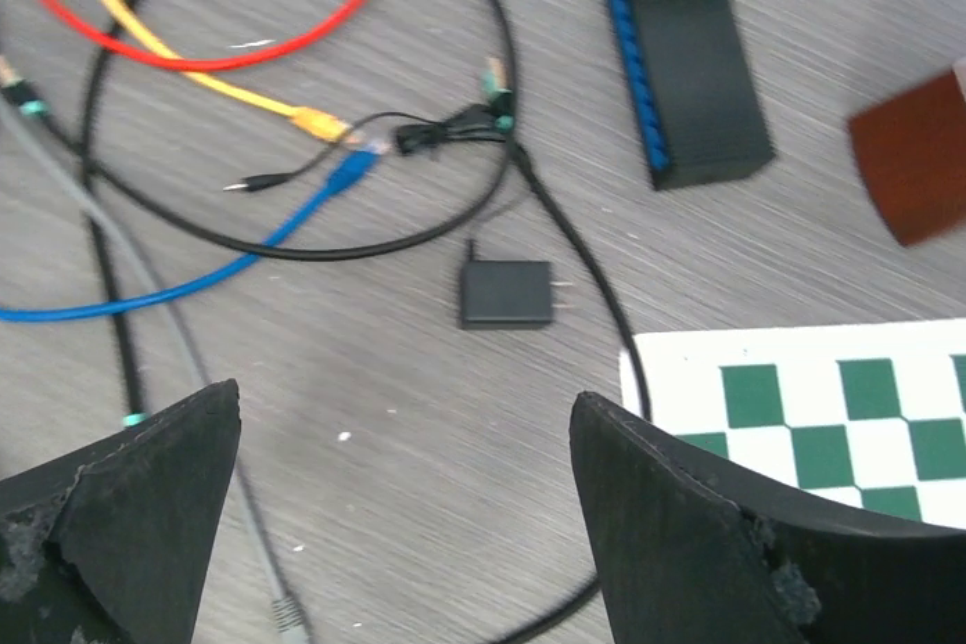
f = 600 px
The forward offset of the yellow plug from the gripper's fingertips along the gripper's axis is 233 millimetres.
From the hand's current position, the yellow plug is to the left.
